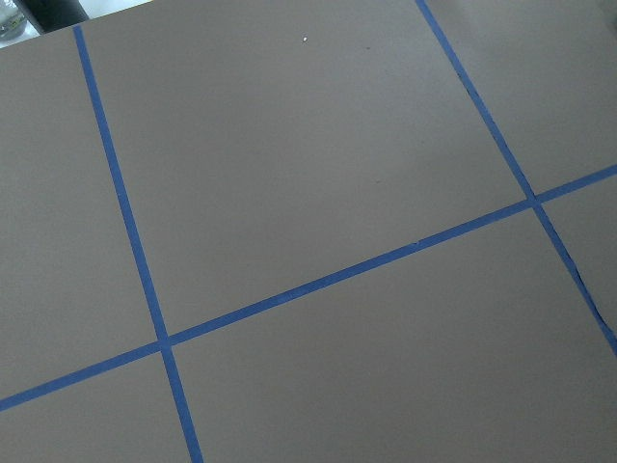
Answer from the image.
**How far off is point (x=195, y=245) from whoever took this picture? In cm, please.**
45.8 centimetres.

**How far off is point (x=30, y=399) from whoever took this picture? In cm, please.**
41.5 centimetres.

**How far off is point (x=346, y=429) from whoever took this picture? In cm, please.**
40.6 centimetres.

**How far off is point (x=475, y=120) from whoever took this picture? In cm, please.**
49.6 centimetres.

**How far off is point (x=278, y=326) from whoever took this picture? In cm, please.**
43.2 centimetres.

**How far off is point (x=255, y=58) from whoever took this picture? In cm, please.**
52.3 centimetres.

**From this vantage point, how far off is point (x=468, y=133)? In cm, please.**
49.1 centimetres.

